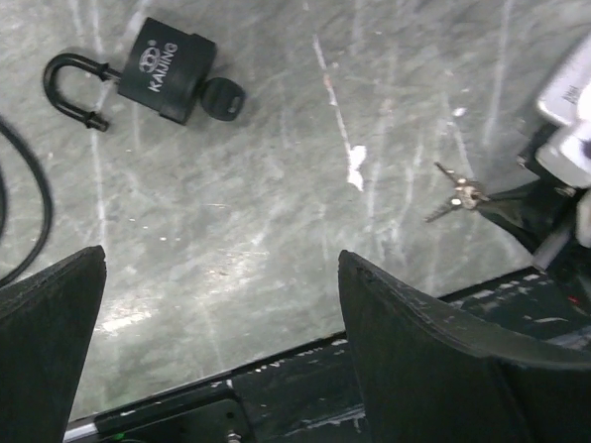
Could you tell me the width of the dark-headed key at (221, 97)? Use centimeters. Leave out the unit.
3.0

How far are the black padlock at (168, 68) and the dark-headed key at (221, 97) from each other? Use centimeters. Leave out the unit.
3.8

